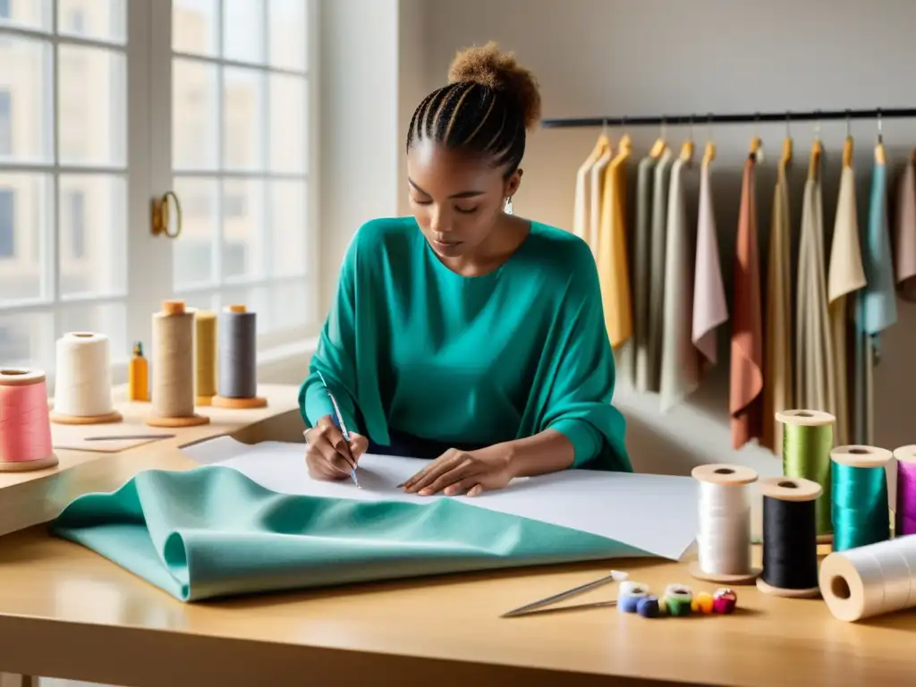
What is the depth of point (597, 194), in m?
3.256
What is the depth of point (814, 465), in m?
1.360
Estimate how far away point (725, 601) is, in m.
1.164
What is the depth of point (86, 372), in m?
1.962
